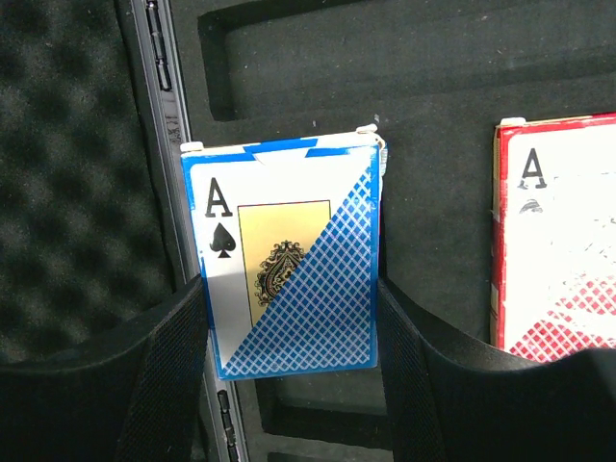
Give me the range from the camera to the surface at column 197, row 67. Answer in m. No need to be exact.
0.15 meters

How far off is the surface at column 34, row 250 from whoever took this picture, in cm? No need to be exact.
16 centimeters

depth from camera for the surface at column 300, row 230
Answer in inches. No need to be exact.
5 inches

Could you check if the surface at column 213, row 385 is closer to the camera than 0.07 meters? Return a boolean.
false

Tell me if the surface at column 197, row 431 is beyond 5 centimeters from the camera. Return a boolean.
true

